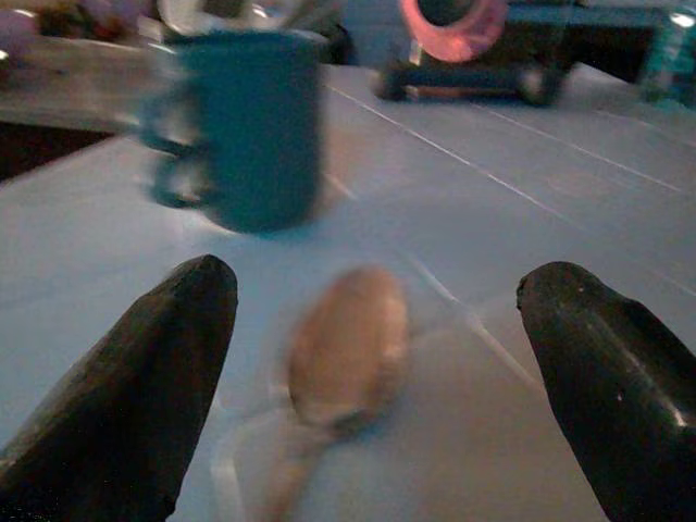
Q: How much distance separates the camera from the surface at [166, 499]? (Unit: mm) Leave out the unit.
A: 68
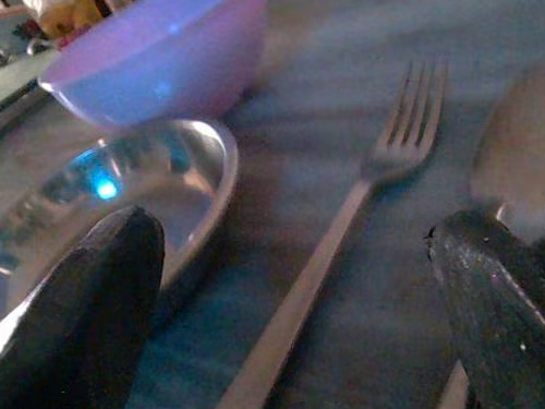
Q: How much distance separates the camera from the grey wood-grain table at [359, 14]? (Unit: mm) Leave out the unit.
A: 352
